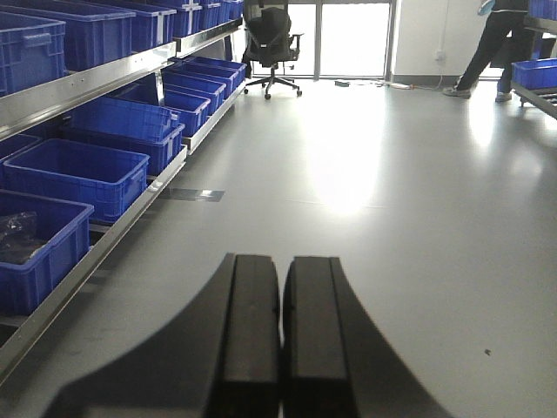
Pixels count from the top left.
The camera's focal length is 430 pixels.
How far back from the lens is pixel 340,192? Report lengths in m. 2.239 metres.
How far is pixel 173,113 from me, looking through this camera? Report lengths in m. 2.045 metres.
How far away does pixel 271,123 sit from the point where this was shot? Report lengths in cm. 335.7 centimetres.
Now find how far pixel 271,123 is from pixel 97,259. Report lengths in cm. 215.0 centimetres.
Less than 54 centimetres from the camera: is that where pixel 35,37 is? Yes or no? No.
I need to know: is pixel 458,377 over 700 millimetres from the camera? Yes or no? Yes.
